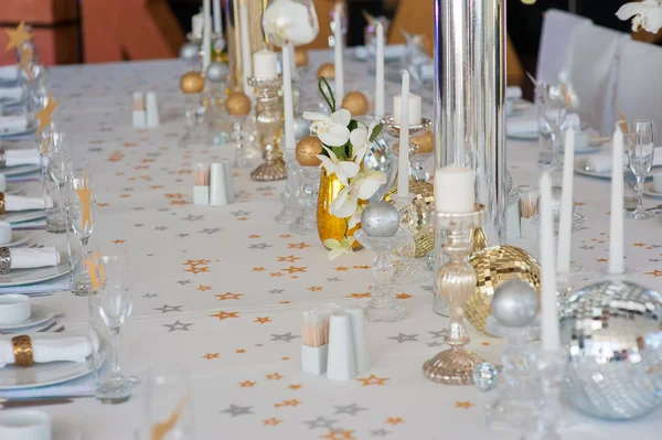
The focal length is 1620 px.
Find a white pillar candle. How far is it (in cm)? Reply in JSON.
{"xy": [547, 269], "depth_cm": 182.6}
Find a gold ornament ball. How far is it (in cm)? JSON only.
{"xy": [497, 276], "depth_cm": 222.4}
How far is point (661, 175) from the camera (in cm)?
298.3
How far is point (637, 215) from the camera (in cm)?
283.5
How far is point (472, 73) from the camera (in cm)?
232.7
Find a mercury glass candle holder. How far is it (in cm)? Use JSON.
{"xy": [456, 298], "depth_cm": 202.6}
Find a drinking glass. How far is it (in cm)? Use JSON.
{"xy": [114, 320], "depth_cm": 202.8}
